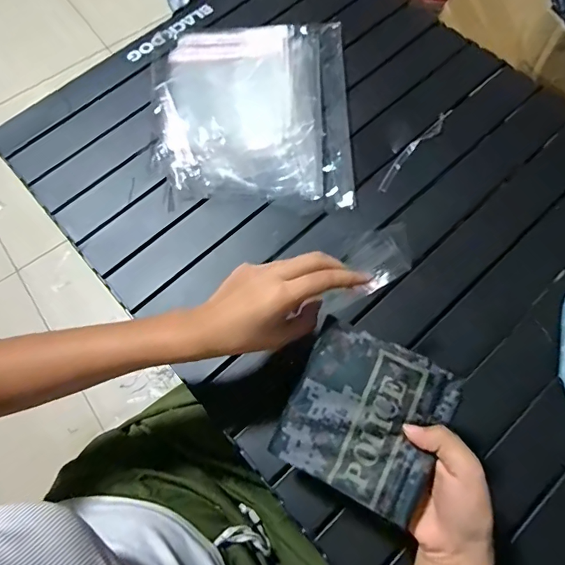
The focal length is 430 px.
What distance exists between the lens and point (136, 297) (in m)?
0.488

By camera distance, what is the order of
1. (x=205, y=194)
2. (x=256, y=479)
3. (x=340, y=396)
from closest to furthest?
(x=340, y=396), (x=256, y=479), (x=205, y=194)

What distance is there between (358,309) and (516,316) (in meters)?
0.169

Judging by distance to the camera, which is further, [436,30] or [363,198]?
[436,30]

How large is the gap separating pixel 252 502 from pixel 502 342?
32.1 centimetres

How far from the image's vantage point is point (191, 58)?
0.607 metres

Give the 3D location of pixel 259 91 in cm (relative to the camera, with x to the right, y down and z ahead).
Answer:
(-3.0, -25.4, 57.8)

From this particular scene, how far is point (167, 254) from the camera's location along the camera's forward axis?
512 mm

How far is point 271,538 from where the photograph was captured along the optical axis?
473mm

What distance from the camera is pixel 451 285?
48.0cm

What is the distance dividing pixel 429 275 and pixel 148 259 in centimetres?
32.3

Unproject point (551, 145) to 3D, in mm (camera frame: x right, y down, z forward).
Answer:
(337, -172, 545)

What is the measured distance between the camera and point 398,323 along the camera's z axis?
46.5cm

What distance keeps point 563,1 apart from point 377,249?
506 mm

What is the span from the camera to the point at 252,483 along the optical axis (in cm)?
48.4

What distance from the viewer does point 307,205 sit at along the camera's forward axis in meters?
0.521

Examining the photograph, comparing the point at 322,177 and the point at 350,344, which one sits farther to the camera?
the point at 322,177

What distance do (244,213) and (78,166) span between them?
237 mm

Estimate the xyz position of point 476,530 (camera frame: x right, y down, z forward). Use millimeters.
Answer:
(133, 170, 297)

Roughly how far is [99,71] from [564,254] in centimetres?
65.6

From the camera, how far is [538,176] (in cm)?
52.8

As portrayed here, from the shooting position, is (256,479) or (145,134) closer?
(256,479)

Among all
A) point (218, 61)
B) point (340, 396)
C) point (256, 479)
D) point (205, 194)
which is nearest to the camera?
point (340, 396)
